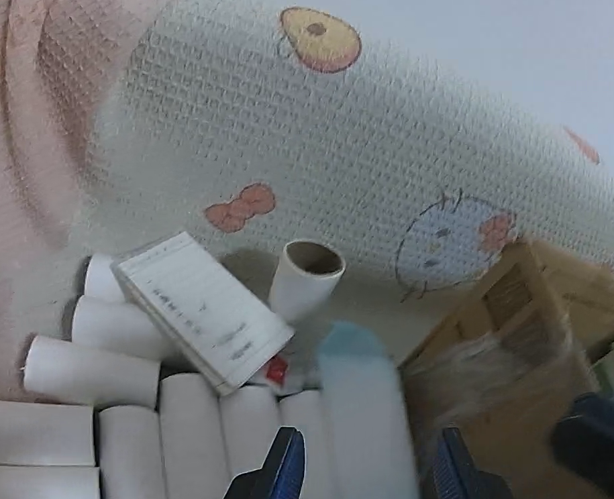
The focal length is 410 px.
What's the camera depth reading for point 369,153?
about 0.294 meters
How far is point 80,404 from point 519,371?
about 0.268 meters
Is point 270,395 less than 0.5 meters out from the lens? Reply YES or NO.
YES
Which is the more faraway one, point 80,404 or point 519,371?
point 80,404
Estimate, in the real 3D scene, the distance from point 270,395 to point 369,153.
about 0.185 meters
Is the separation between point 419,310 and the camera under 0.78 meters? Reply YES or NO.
YES
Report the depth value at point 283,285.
about 0.295 meters
